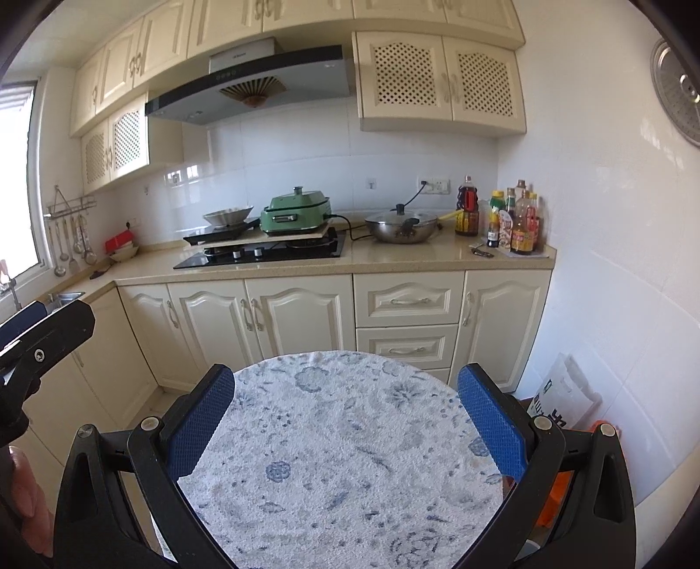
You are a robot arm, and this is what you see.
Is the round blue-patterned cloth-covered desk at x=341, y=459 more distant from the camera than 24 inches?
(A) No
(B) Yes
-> (A) No
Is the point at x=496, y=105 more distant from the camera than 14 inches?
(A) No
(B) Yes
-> (B) Yes
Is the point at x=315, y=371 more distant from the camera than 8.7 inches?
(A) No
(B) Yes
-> (B) Yes
